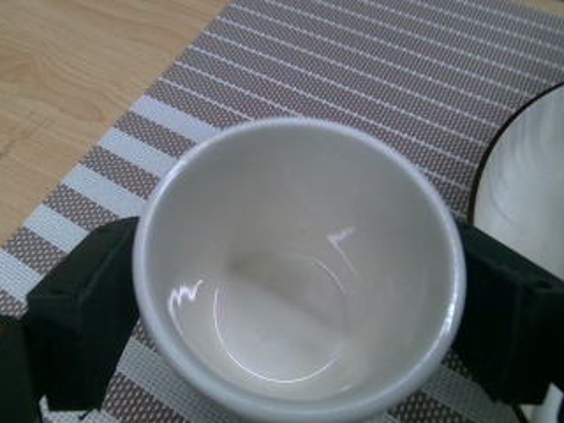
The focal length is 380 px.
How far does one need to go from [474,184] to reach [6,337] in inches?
5.03

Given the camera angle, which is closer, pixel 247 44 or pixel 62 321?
pixel 62 321

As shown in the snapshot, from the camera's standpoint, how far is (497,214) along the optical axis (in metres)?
0.140

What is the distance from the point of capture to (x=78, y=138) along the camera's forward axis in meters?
0.163

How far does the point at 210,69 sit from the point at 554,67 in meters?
0.167

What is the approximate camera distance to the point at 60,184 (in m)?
0.152

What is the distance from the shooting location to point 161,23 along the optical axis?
20.0 cm

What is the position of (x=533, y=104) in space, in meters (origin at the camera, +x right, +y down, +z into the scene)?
(0.088, -0.038, 0.143)

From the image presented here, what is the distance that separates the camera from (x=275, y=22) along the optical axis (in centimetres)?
20.4

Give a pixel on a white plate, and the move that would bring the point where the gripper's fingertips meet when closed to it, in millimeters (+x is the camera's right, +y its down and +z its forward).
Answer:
(526, 177), offset (92, -21, 38)

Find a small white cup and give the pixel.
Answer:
[298,265]

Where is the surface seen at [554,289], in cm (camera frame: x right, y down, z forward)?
(4.5, 1.3, 6.8)

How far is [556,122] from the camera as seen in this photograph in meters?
0.153

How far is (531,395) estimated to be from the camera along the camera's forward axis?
0.073 m

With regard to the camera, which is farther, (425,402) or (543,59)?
(543,59)

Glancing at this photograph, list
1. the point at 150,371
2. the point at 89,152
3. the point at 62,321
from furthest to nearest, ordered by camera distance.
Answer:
1. the point at 89,152
2. the point at 150,371
3. the point at 62,321

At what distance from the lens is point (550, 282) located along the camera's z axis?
0.070 m

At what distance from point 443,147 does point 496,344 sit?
11.5cm

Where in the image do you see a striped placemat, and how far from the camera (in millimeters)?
[367, 80], 188 millimeters

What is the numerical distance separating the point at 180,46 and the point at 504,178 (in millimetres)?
158
